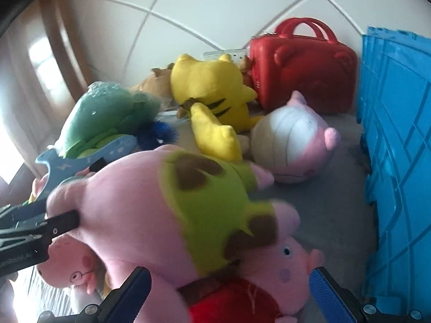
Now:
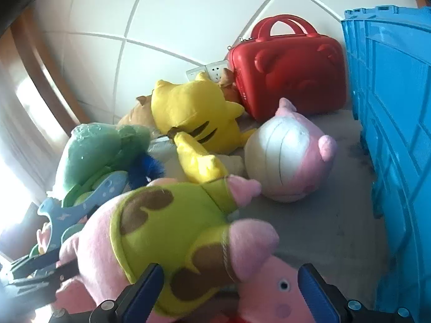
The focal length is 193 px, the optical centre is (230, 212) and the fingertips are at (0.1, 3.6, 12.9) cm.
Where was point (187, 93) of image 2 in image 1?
[210, 70]
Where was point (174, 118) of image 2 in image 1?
[193, 89]
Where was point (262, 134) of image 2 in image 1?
[272, 119]
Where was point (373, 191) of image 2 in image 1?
[367, 183]
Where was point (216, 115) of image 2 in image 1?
[233, 95]
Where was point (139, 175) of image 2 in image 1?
[149, 140]
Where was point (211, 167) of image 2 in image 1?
[226, 136]
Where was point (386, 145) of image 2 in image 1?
[385, 142]
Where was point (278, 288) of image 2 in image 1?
[282, 253]
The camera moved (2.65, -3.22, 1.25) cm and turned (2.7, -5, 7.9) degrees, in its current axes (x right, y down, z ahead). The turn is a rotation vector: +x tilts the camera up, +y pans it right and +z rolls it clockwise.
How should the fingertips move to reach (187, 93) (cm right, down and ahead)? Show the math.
In image 1: (210, 70)
Lens distortion: too large to triangulate
Estimated depth ≈ 25.4 cm
Right of the camera ≈ -6.7 cm
Down from the camera ≈ -18.6 cm
From the fingertips = (right, down, depth) - fingertips = (-6.7, -18.6, 25.4) - (0.1, 3.6, 12.9) = (-6.8, -22.2, 12.5) cm
Between the fingers? no
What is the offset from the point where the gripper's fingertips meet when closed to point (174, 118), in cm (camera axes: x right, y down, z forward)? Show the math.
In image 1: (193, 89)
Lens distortion: too large to triangulate
Estimated depth ≈ 27.4 cm
Right of the camera ≈ -9.0 cm
Down from the camera ≈ -15.2 cm
From the fingertips = (right, down, depth) - fingertips = (-9.0, -15.2, 27.4) - (0.1, 3.6, 12.9) = (-9.1, -18.8, 14.5) cm
Between the fingers? no
